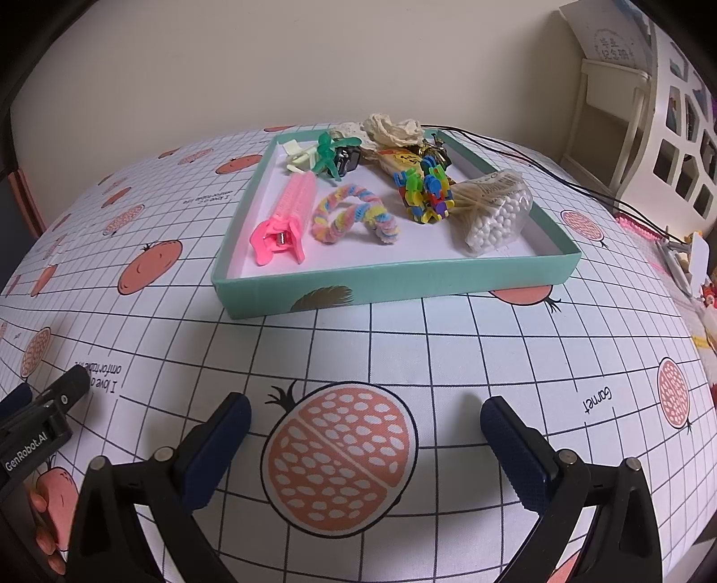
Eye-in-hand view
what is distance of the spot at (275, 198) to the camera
Around 0.230m.
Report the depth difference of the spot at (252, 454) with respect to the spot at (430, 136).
Around -0.225m.
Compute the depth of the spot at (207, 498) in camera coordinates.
Around 0.061m.
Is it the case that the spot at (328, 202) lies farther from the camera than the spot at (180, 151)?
Nope.
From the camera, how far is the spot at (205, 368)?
Around 0.125m.
